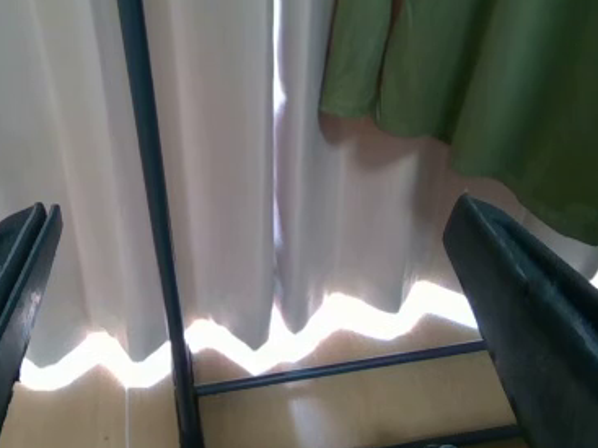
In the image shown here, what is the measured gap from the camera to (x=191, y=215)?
859mm

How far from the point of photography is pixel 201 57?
0.694 meters

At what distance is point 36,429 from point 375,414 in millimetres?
582

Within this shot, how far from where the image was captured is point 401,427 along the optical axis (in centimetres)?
89.7

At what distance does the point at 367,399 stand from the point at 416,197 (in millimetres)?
352

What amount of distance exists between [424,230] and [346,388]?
304 millimetres

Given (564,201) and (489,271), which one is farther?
(564,201)

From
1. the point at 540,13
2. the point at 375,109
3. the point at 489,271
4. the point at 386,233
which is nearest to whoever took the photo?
the point at 489,271

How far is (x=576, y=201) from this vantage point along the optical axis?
657 millimetres

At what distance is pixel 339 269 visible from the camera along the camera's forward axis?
0.994 m

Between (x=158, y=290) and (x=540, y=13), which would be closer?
(x=540, y=13)

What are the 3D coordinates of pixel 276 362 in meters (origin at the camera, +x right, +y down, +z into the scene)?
(-0.044, 0.253, 0.981)

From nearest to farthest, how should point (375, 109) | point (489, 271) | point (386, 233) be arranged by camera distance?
point (489, 271)
point (375, 109)
point (386, 233)

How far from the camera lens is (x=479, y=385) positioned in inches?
38.06

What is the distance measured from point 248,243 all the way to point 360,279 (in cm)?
25.3

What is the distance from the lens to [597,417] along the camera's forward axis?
111 millimetres

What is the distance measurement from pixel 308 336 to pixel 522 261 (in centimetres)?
89.0

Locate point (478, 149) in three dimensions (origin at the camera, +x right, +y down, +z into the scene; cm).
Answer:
(20.7, -8.9, 67.2)

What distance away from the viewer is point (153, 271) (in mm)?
853

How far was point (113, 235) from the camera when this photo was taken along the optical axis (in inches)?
31.11

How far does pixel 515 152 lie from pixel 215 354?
2.008ft

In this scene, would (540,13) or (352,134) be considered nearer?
(540,13)

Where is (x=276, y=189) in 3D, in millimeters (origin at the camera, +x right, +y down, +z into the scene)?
(-37, -53, 821)
